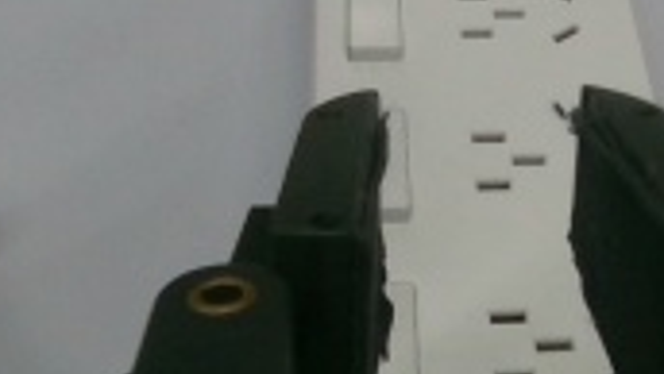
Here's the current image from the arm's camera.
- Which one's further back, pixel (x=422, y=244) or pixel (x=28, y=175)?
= pixel (x=28, y=175)
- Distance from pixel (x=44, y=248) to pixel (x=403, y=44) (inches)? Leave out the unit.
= 4.1
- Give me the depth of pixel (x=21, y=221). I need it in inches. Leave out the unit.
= 8.7
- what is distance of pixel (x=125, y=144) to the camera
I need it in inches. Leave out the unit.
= 9.1
